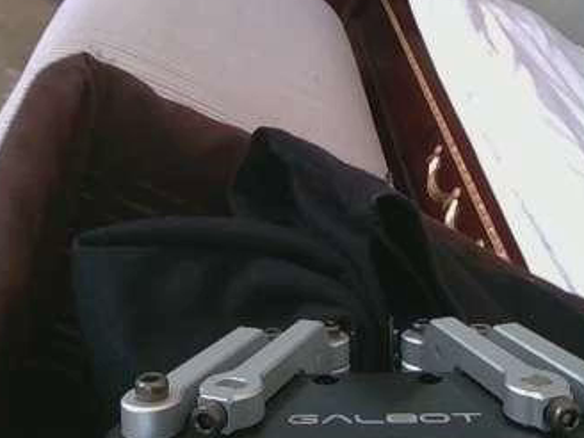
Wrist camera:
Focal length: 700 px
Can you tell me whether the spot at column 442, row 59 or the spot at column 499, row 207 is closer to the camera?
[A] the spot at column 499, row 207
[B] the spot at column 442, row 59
A
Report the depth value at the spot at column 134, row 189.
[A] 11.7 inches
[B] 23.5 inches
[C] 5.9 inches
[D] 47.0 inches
A
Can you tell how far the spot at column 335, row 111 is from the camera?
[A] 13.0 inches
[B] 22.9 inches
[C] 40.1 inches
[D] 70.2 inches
C
